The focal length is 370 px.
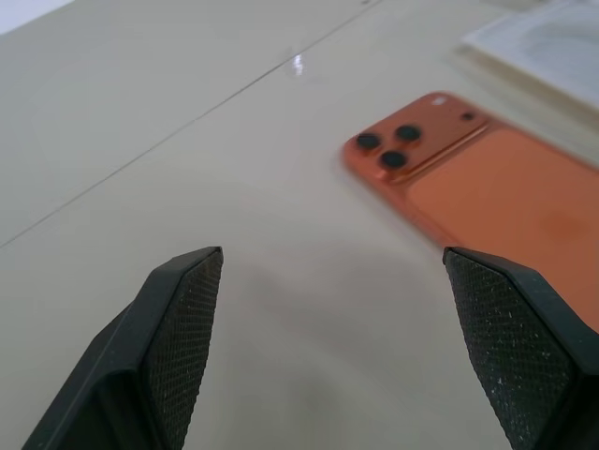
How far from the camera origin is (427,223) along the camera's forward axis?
0.532 ft

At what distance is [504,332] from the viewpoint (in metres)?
0.07

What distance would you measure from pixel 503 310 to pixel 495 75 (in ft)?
0.67

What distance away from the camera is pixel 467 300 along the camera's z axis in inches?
3.56

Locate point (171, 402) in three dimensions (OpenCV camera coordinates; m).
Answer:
(-0.023, 0.031, 0.065)

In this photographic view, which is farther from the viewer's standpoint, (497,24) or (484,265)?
(497,24)

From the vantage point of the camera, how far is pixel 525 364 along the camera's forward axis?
0.07 metres

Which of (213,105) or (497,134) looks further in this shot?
(213,105)

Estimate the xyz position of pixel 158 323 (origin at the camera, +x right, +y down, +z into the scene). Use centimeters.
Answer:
(-2.4, 1.6, 6.2)

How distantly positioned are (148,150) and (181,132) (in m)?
0.03

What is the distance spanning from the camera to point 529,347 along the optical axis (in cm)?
6.6

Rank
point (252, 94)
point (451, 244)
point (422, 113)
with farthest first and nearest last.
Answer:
point (252, 94)
point (422, 113)
point (451, 244)

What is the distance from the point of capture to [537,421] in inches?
2.49

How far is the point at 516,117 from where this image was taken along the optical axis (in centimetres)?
20.1

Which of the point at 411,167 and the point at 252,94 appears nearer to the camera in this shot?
the point at 411,167

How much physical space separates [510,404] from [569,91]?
203mm

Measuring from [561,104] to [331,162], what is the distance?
0.13 metres

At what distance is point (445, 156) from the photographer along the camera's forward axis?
7.14 inches

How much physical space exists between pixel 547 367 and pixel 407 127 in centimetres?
15.5

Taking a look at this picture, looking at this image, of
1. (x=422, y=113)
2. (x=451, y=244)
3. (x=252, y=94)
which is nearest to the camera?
(x=451, y=244)

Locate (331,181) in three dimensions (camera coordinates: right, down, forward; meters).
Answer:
(0.017, -0.024, 0.200)

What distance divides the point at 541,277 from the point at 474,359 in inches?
1.00

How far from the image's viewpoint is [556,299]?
67 mm
